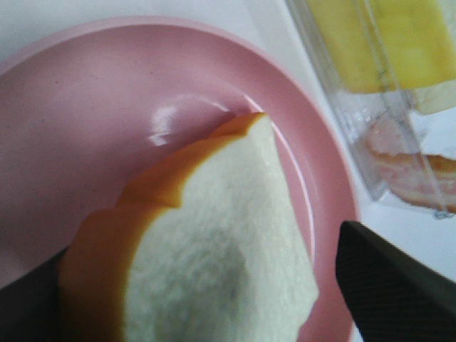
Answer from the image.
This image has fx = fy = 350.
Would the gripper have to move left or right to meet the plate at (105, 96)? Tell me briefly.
Left!
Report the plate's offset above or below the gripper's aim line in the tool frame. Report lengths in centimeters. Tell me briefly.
Jog 4.4 centimeters up.
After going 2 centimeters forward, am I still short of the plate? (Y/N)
Y
